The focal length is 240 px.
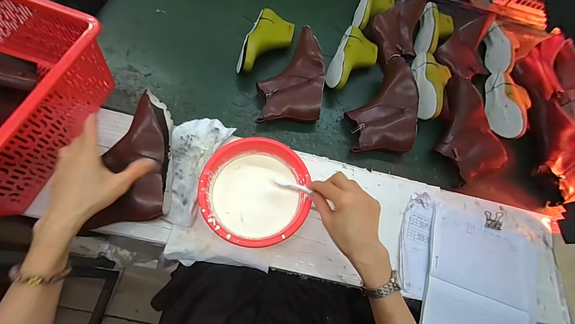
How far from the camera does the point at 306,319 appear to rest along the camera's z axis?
47.2 centimetres

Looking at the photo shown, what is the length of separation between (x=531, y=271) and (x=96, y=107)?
0.959 metres

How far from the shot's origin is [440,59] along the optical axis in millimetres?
746

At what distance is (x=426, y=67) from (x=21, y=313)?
35.94 inches

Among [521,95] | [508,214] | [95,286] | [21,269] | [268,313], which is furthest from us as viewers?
[95,286]

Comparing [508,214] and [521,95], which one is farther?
[521,95]

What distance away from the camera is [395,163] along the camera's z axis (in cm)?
58.8

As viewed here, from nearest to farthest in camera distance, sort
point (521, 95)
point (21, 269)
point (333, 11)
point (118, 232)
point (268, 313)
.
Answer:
point (21, 269)
point (118, 232)
point (268, 313)
point (521, 95)
point (333, 11)

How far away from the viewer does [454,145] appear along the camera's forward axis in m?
0.604

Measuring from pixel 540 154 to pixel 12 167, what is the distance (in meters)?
1.121

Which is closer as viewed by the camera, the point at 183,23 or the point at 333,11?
the point at 183,23

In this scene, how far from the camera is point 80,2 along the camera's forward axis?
0.967 metres

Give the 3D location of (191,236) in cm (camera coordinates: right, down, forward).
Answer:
(-17.5, 13.6, 44.3)

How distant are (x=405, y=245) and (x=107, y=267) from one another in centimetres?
115.7

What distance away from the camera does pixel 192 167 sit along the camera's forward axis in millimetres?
491

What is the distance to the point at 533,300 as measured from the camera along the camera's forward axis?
1.595 ft

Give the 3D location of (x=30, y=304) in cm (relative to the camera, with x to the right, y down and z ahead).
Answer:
(-29.3, 16.2, 27.6)

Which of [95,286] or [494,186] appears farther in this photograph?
[95,286]

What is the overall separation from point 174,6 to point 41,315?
78.1cm

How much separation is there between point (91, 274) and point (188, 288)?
0.801 m

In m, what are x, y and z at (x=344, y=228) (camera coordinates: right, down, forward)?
(0.078, 0.092, 0.333)

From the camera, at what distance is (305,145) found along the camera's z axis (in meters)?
0.586

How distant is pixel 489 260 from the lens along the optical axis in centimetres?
50.2
